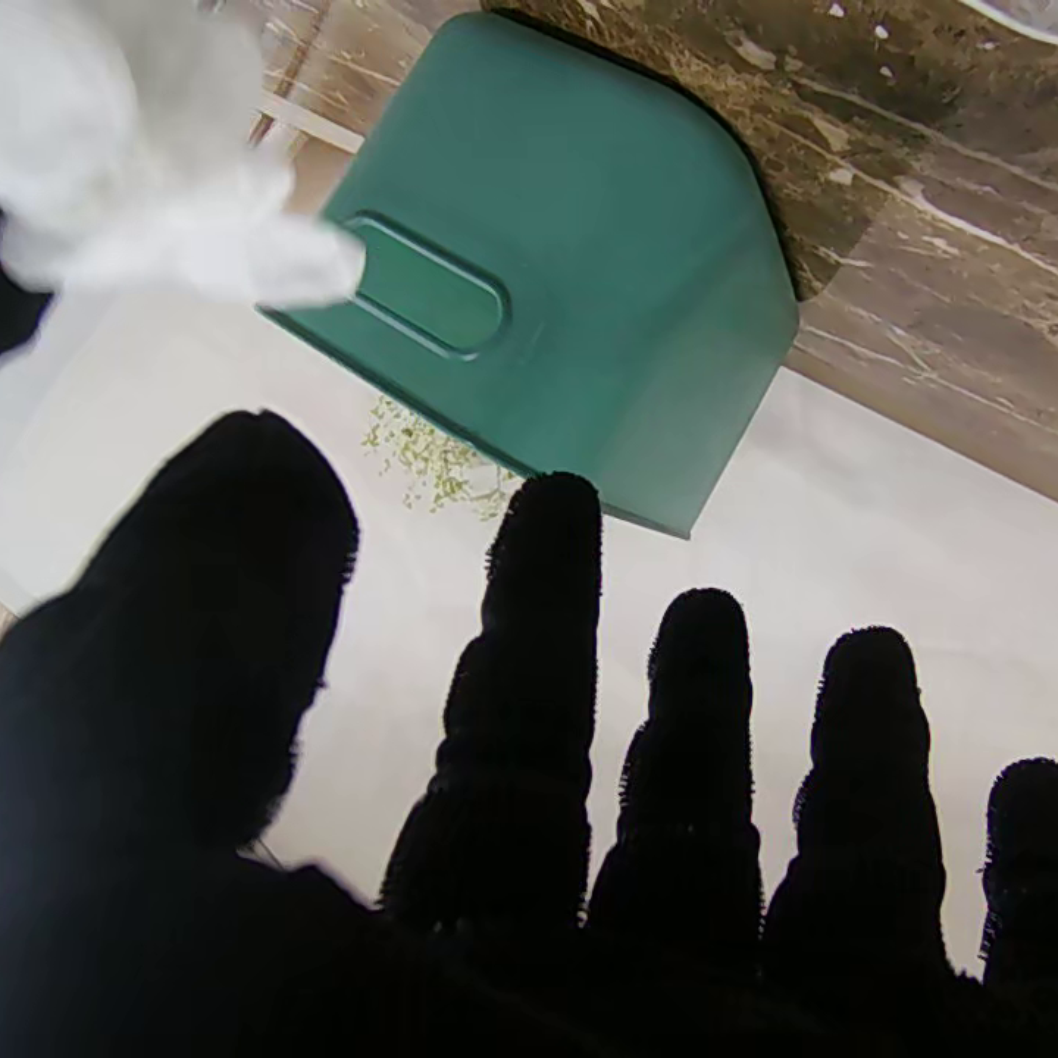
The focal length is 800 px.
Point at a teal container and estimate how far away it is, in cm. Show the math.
Pixel: (565, 318)
Opposite edges: (468, 441), (660, 84)
Size in the image = √((660 − 468)² + (441 − 84)²) = 405 px
True size ≈ 14.2 cm
Depth = focal length × true size / size in the image = 800 × 14.2 / 405 = 28.0 cm
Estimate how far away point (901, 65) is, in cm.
20.2
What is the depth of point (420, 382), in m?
0.280
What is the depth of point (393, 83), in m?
0.500
